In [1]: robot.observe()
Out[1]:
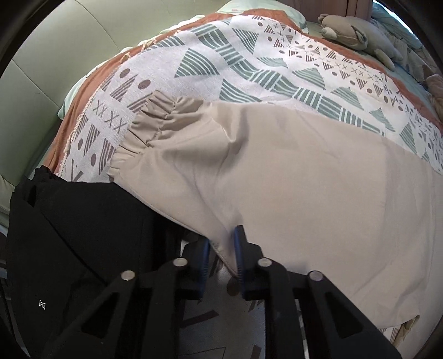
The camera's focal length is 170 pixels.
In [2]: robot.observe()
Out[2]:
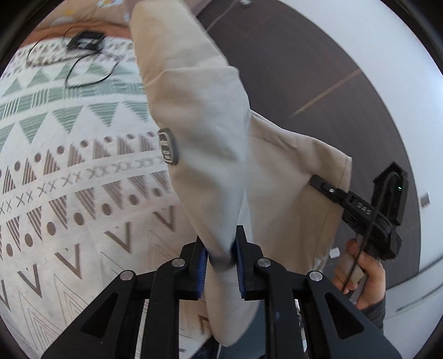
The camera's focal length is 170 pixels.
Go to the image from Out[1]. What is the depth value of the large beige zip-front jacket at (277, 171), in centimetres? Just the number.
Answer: 14.9
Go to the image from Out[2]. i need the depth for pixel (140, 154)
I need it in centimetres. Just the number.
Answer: 26.9
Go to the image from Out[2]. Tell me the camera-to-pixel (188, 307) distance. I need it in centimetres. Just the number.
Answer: 20.2
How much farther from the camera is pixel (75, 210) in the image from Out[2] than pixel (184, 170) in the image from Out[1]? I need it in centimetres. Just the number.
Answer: 2.8
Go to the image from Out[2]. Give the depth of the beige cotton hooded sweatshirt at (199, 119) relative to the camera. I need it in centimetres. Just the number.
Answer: 7.3
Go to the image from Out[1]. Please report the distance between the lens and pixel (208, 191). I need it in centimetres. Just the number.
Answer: 13.4
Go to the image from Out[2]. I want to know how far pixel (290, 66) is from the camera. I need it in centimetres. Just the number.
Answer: 80.9
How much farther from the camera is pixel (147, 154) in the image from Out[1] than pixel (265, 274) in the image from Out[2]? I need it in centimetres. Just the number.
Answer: 6.4
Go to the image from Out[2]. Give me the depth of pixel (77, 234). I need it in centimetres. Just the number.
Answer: 15.0
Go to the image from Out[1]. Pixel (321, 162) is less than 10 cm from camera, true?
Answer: no
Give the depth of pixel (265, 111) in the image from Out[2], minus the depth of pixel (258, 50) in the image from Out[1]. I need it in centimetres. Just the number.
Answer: 76.7
